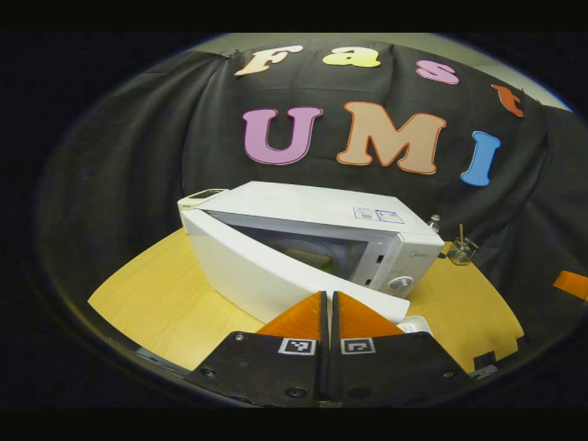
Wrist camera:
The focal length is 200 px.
Give me the range from the camera to pixel <467, 179>. (in centimetres) Reply in plain English. The distance from the camera to pixel <467, 179> is 48.6 centimetres.
How far does the camera sit from pixel <353, 306>? (in centimetres) Reply in plain English. Pixel <353, 306> has a depth from the camera of 11.1 centimetres.
is pixel <209, 240> behind pixel <216, 178> depth-wise nope
So how far away from us is pixel <300, 279> in this picture? (in centimetres) Reply in plain English. Pixel <300, 279> is at a depth of 16.5 centimetres.
What's the as-the-crow-flies distance from pixel <300, 279> to pixel <467, 179>? (in centimetres) Reply in plain English. Straight-line distance, pixel <300, 279> to pixel <467, 179>: 73.1 centimetres.
